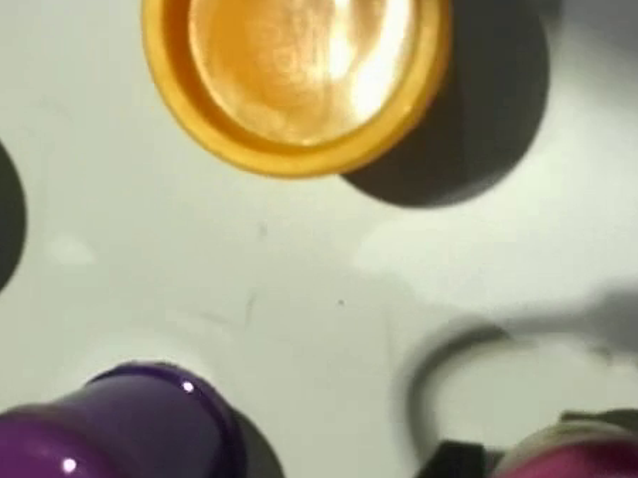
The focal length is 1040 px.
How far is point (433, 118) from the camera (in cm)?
21.7
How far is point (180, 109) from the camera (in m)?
0.171
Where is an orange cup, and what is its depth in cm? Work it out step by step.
Pixel: (293, 6)
Edge pixels: (142, 16), (449, 16)
Size in pixels = 449 - 142 = 307 px
Real size ≈ 5.0 cm
Depth = focal length × real size / size in pixels = 1040 × 5.0 / 307 = 16.9 cm
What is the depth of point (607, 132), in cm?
21.0
